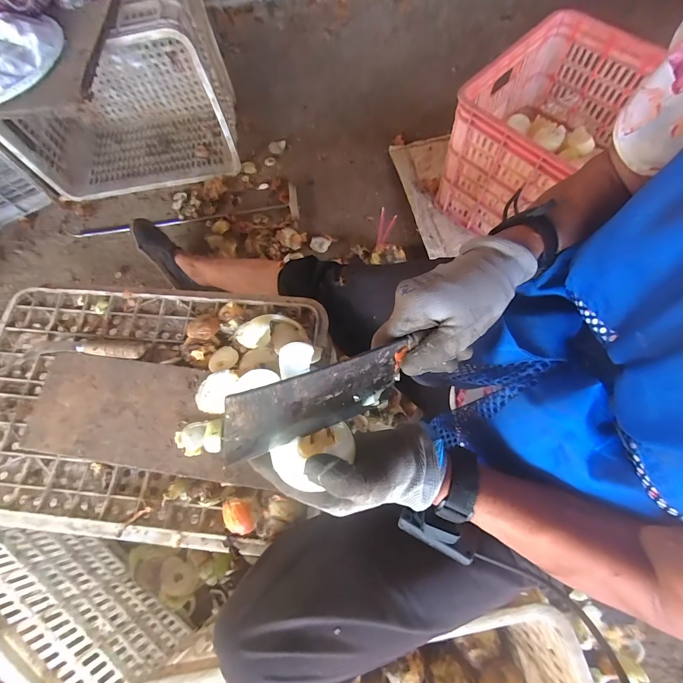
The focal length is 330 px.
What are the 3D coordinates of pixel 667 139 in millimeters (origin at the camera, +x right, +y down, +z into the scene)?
(226, -139, 232)

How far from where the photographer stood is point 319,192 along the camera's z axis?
3.003ft

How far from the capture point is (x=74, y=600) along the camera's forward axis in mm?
479

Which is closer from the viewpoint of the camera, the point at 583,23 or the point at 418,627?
the point at 418,627

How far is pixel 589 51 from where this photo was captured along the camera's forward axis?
0.659 meters

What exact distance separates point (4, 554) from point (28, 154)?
34.92 inches

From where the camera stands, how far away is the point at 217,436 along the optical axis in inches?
16.14

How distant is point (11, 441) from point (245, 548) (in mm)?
355

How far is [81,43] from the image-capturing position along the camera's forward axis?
0.626m

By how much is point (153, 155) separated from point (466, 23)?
3.386 feet

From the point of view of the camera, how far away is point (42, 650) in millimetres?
400

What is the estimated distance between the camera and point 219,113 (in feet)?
2.604

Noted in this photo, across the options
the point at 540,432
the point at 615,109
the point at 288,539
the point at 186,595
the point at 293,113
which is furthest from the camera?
the point at 293,113

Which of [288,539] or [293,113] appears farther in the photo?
[293,113]

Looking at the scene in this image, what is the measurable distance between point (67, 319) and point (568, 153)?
100.9 centimetres

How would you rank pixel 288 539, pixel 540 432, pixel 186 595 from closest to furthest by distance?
pixel 540 432
pixel 288 539
pixel 186 595

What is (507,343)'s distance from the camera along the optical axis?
0.962 feet

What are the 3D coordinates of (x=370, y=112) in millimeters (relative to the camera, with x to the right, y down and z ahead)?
(85, -667, 992)

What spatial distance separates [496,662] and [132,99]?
1507 millimetres

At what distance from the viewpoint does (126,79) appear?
924mm

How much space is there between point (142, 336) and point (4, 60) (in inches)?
21.66

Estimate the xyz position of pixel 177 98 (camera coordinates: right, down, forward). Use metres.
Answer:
(-0.476, -0.701, 0.986)

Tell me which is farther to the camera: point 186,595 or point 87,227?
point 87,227
